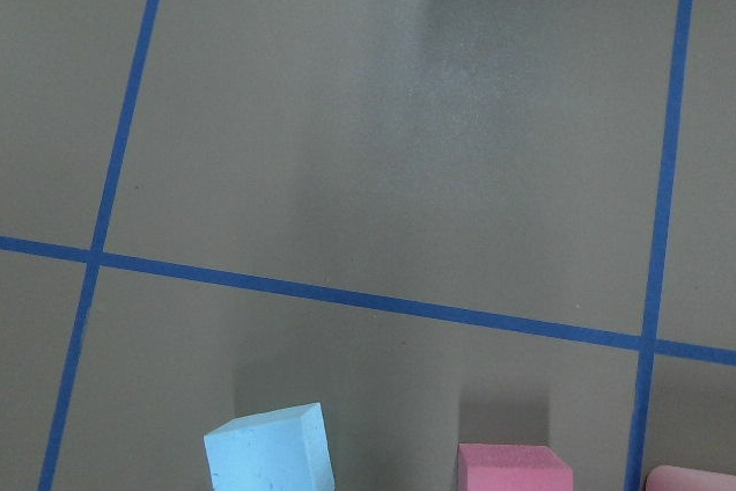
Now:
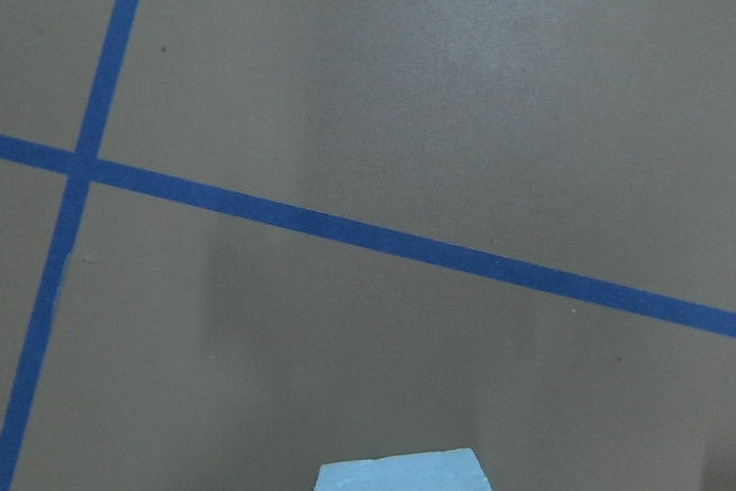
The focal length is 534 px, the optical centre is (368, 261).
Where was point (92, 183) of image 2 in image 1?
[100, 267]
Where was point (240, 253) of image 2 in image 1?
[184, 298]
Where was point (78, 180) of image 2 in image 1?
[92, 265]
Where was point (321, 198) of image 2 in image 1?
[228, 264]
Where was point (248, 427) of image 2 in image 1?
[194, 399]
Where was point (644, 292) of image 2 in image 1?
[415, 302]
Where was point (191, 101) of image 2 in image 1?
[153, 215]
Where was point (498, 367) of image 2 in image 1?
[335, 353]
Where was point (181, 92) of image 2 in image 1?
[147, 211]
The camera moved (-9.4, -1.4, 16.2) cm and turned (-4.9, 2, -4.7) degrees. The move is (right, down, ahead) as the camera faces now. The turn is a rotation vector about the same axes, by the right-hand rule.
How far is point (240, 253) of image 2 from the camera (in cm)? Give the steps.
Match in image 1: (184, 298)
Lens distortion: small
Corrected for the turn = (184, 298) rotated by (4.9, -2, 4.7) degrees = (163, 236)
Shift in x = 163 - 240 = -77 px
Pixels from centre = 163 - 368 = -205 px
Depth = (focal length * move right - pixels from centre * move ahead) / shift = (534 * (-9.4) - (-205) * 16.2) / (-77) = (-5019.6 - (-3321)) / (-77) = -1698.6 / (-77) = 22.1 cm
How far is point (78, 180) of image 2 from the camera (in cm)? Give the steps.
Match in image 1: (92, 265)
Lens distortion: small
Corrected for the turn = (92, 265) rotated by (4.9, -2, 4.7) degrees = (69, 195)
Shift in y = 195 - 180 = 15 px
Pixels from centre = 195 - 261 = -66 px
Depth = (focal length * move down - pixels from centre * move ahead) / shift = (534 * (-1.4) - (-66) * 16.2) / 15 = (-747.6 - (-1069.2)) / 15 = 321.6 / 15 = 21.4 cm
